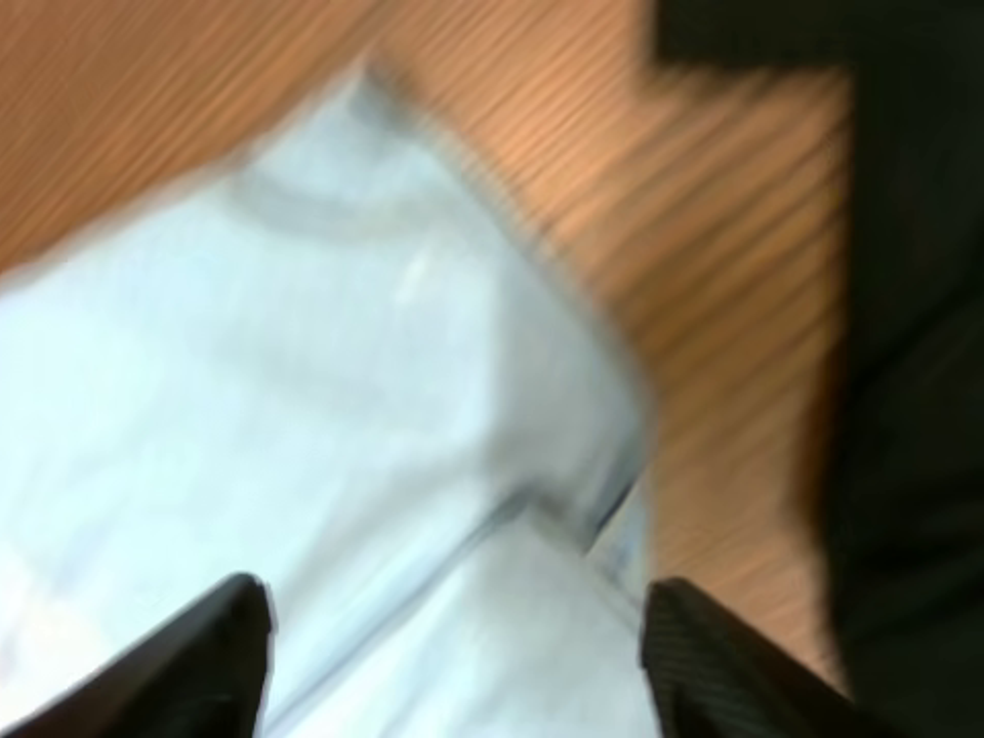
Hey, is the black garment seen at (968, 513) within 3.1 in of your fingertips right now? Reply YES or NO.
NO
